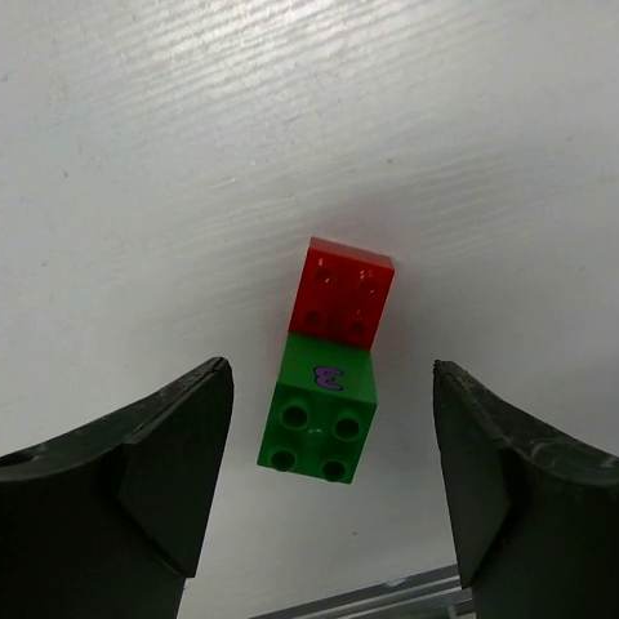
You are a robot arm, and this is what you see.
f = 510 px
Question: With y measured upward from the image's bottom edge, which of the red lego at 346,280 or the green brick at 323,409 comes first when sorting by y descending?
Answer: The red lego.

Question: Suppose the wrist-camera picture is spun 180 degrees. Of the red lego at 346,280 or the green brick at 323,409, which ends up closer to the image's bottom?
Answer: The red lego.

